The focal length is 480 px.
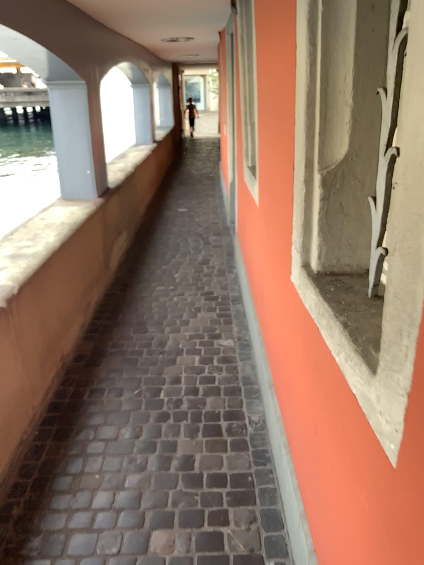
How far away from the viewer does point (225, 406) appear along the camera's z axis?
2.34 m

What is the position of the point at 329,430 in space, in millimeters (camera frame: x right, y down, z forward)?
(275, 359, 1108)

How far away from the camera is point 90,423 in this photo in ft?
7.36

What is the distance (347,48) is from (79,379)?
2088 millimetres

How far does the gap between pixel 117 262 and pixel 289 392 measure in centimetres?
283

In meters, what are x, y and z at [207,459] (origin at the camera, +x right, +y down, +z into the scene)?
(-0.01, 0.77, 2.01)

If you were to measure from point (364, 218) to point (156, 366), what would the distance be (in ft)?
5.58

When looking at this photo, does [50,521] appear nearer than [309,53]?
No

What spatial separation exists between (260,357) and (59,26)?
2307 mm

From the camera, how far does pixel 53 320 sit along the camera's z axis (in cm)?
257

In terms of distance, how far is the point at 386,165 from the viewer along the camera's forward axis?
109cm

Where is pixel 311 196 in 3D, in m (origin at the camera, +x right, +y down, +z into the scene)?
(0.27, -0.22, 1.30)

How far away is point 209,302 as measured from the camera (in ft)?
11.3

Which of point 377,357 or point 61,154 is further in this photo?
point 61,154

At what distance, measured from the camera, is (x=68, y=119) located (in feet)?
11.9

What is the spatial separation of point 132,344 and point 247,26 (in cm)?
191

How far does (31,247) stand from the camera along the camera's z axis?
8.66 ft

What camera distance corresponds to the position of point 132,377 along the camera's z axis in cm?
259

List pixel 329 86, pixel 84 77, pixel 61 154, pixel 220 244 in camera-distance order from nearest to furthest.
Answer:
pixel 329 86 < pixel 84 77 < pixel 61 154 < pixel 220 244

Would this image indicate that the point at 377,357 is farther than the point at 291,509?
No

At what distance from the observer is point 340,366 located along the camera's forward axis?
102 cm

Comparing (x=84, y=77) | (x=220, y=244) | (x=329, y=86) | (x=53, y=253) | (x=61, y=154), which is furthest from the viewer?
(x=220, y=244)

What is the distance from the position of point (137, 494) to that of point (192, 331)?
51.3 inches
